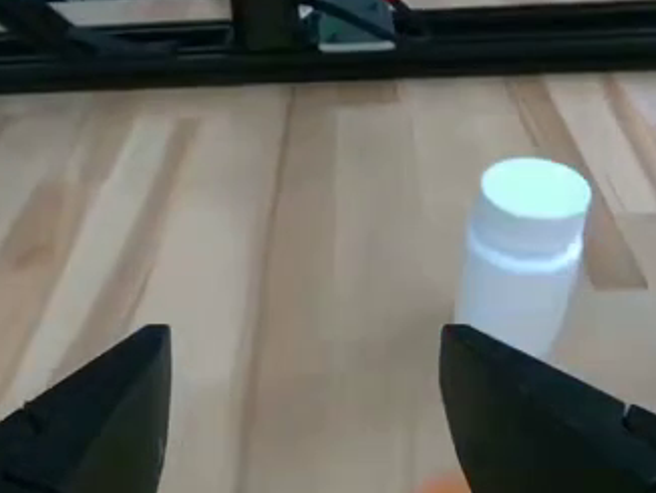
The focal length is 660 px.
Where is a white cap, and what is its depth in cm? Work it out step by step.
Position in the image: (528, 220)
Endpoints: (482, 195), (583, 222)
Size in pixels = √((583 - 482)² + (222 - 195)²) = 105 px
Real size ≈ 3.3 cm
Distance = focal length × real size / size in pixels = 660 × 3.3 / 105 = 20.7 cm
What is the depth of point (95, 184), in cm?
38.0
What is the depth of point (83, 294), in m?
0.31
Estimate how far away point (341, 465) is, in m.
0.23
